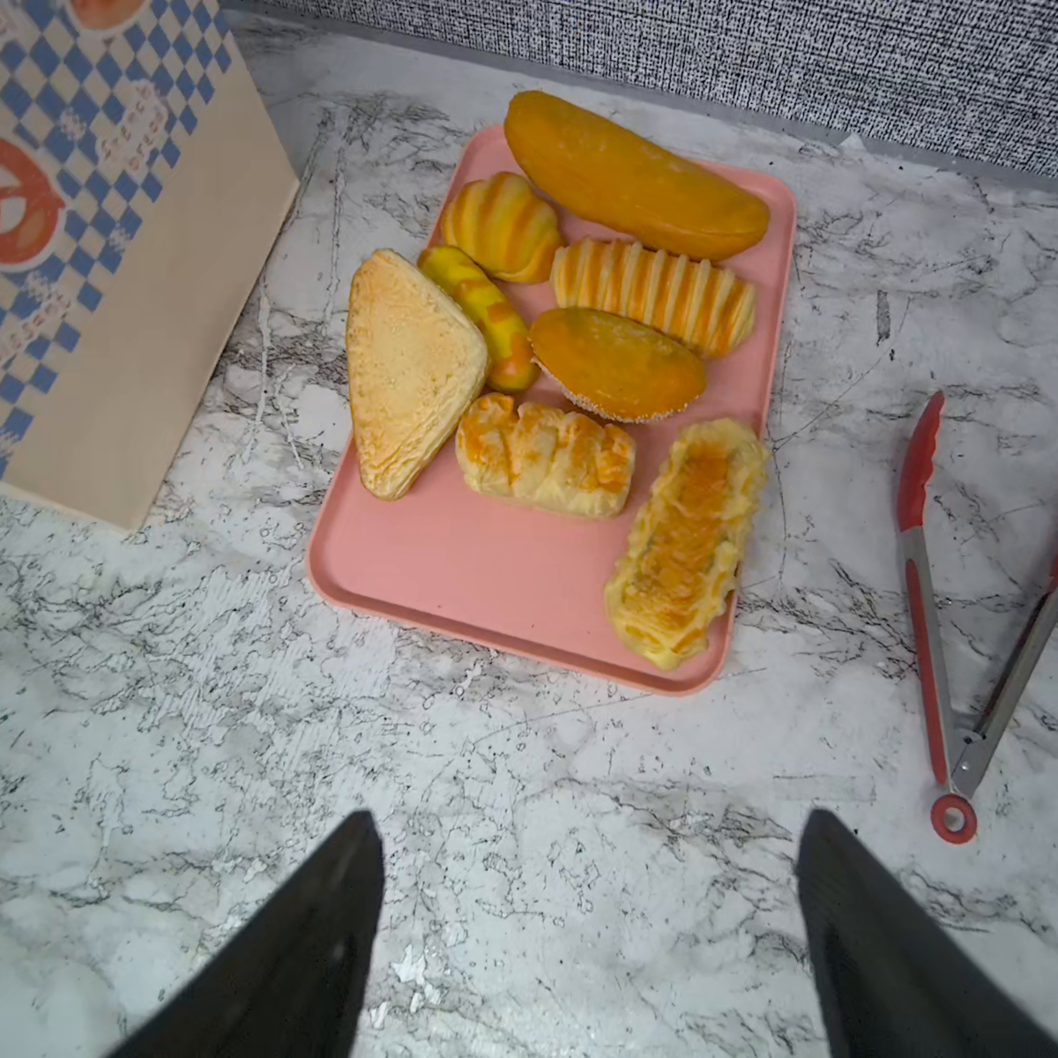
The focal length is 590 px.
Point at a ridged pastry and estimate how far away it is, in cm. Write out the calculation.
Pixel: (674, 578)
Endpoints: (640, 653), (741, 424)
Span in pixels = √((741 - 640)² + (653 - 424)²) = 250 px
Actual span ≈ 14.3 cm
Distance from the camera = focal length · actual span / span in pixels = 590 · 14.3 / 250 = 33.7 cm
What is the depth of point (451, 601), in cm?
37.2
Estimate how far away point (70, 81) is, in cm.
28.9
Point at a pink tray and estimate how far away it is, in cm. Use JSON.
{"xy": [486, 570], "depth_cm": 37.8}
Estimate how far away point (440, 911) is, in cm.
32.3
